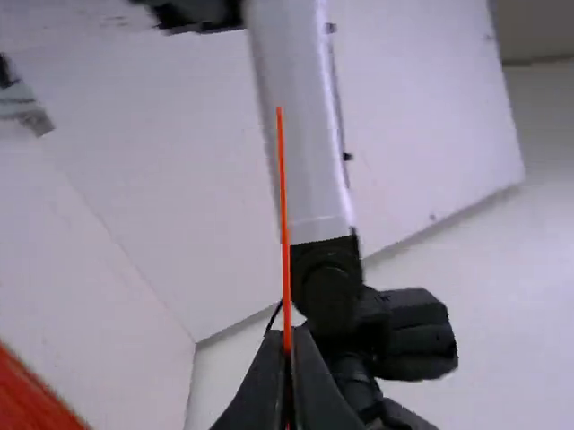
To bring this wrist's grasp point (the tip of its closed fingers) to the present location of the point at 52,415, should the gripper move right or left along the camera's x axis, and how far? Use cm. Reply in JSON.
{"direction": "left", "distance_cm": 29.7}

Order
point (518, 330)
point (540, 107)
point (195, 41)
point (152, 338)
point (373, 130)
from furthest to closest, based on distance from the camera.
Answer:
point (540, 107) > point (373, 130) > point (152, 338) > point (195, 41) > point (518, 330)

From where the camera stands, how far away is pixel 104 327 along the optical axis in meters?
0.629

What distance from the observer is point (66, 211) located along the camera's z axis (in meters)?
0.692

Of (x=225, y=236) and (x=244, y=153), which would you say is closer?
(x=244, y=153)

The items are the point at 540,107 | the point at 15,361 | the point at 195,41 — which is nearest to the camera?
the point at 15,361

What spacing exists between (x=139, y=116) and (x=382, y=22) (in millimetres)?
561

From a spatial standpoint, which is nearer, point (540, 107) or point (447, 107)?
point (447, 107)

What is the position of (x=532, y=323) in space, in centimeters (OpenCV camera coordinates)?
(43.0, 18.5, 61.3)

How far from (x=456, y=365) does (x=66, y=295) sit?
58.3 cm

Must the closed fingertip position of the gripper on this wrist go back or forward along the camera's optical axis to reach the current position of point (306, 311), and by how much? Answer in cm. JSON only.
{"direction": "forward", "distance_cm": 16.6}

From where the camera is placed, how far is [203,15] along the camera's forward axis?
268 millimetres

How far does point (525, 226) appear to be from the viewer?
2.707 feet

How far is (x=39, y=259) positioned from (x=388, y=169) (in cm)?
74.3

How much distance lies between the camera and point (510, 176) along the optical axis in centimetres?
92.8

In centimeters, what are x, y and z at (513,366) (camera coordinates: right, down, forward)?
(36.7, 24.1, 56.7)

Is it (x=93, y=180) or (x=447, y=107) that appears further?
(x=447, y=107)

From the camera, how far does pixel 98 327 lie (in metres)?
0.613

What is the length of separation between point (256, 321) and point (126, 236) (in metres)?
0.401

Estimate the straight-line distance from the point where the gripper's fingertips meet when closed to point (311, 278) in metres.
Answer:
0.160

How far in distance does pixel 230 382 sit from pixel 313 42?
77.3cm

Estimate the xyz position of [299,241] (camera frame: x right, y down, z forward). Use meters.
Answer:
(0.008, 0.016, 0.255)

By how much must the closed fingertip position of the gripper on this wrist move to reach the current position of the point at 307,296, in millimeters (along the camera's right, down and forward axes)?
(13, 21, 162)

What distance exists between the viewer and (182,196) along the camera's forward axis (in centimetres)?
81.7

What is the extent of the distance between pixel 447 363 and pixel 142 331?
25.30 inches

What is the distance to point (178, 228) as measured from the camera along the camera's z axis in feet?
2.753

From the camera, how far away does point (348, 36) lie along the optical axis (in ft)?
2.478
